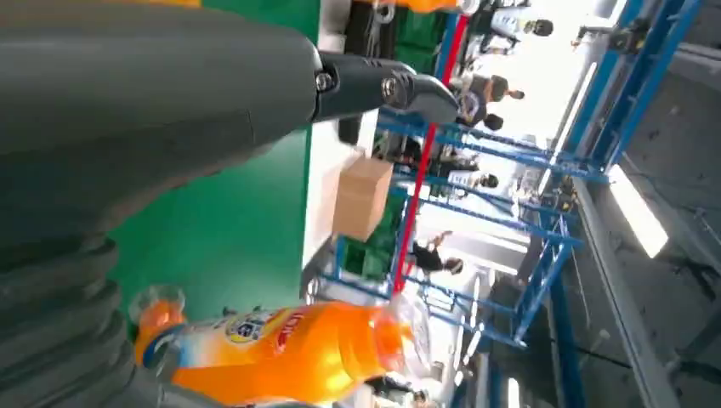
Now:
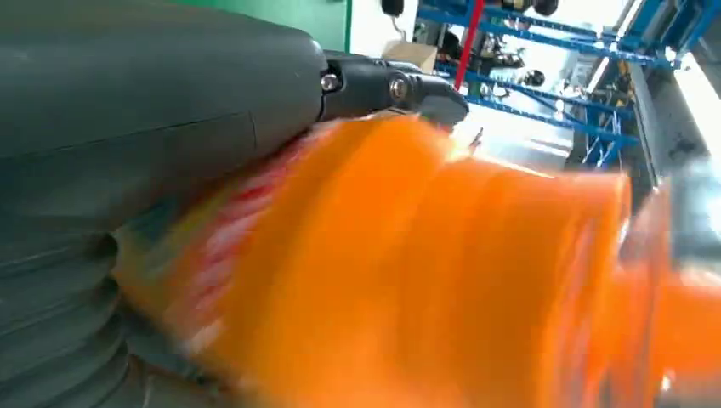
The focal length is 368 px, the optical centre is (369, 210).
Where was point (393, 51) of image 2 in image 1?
[351, 168]
